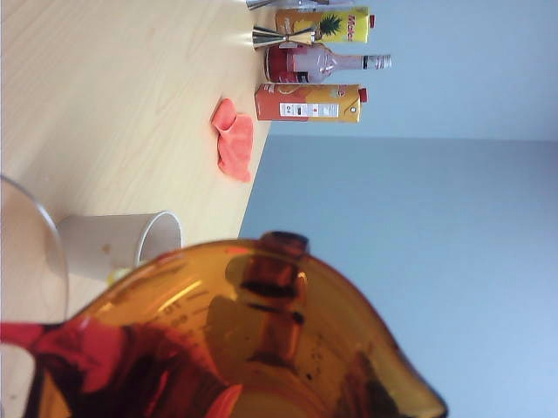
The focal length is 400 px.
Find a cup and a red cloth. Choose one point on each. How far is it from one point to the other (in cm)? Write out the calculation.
Cup: pixel (101, 244), depth ≈ 33.1 cm
Red cloth: pixel (235, 126), depth ≈ 72.0 cm
Difference across the image ≈ 18.9 cm
Depth difference = 72.0 - 33.1 = 38.9 cm
Distance = √(difference across the image² + depth difference²) = √(18.9² + 38.9²) = 43.2 cm
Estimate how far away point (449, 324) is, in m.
1.68
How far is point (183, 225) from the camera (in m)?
0.59
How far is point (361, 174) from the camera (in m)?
2.29
